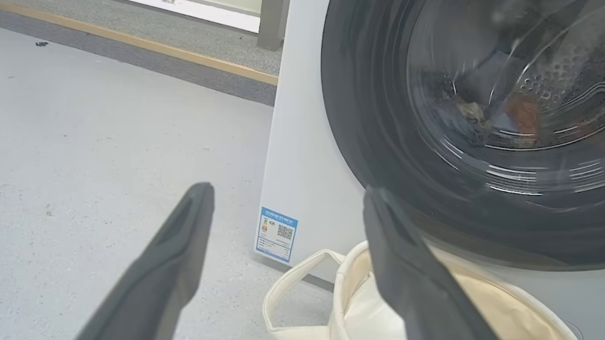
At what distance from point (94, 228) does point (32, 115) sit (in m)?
0.50

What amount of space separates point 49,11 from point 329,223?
145.8 centimetres

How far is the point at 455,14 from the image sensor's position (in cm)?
41.7

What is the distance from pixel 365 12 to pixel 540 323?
17.58 inches

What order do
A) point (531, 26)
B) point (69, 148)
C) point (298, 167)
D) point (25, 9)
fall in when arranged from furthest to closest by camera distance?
point (25, 9), point (69, 148), point (298, 167), point (531, 26)

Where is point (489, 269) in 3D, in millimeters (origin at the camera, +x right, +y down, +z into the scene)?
(268, 143, 551)

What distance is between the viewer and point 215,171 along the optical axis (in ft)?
3.09

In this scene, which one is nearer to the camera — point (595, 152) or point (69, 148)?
point (595, 152)

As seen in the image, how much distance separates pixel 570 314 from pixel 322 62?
0.51 meters

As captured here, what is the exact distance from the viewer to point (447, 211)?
482 millimetres

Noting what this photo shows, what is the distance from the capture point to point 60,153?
917 millimetres

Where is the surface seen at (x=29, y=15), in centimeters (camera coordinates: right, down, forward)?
(-104.7, -59.2, 139.2)

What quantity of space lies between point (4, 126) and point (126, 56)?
1.660ft

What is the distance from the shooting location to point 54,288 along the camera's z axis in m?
0.64

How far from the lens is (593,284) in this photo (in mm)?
512

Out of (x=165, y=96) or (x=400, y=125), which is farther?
(x=165, y=96)

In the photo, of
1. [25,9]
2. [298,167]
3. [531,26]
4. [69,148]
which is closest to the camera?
[531,26]

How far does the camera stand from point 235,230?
0.80m

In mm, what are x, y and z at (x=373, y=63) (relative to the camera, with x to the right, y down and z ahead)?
(81, -123, 437)

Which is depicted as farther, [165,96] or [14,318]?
[165,96]

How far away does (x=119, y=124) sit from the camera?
41.04 inches

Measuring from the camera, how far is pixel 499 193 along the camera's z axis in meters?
0.47

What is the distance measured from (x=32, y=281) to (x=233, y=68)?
83.0cm
